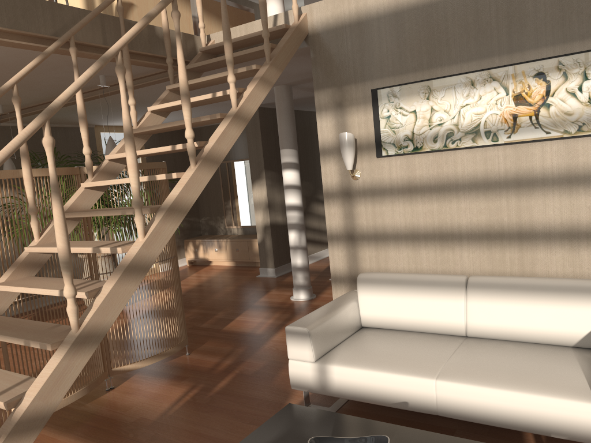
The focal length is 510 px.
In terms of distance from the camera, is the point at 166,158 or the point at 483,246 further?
the point at 166,158

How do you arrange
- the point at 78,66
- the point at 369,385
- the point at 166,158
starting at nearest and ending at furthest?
the point at 369,385, the point at 78,66, the point at 166,158

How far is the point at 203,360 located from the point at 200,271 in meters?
4.12

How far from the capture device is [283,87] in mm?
5578

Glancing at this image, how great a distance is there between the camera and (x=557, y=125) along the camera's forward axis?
121 inches

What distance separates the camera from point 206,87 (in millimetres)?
5290

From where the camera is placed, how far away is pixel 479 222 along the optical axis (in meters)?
3.40

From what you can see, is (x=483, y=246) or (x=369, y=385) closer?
(x=369, y=385)

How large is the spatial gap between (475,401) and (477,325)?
0.65 meters

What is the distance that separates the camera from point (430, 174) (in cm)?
353

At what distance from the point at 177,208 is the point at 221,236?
606 centimetres

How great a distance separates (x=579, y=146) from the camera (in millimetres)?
3028

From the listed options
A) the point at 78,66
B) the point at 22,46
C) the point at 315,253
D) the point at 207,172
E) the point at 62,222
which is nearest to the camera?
the point at 62,222

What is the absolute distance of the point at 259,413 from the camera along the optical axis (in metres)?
3.17

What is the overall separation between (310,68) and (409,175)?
1.76 metres

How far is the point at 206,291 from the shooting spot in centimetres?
676

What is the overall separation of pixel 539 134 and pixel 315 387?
6.67 ft

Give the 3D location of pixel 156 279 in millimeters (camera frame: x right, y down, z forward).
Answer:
(-2141, 895, 7893)

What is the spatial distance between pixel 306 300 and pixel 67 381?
3772 mm

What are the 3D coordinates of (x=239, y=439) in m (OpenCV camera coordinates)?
(-0.32, 1.23, 2.89)

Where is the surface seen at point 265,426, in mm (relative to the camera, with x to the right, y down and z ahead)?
(-139, 962, 2399)

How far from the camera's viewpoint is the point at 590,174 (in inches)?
119

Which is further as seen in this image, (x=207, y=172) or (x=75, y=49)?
(x=75, y=49)
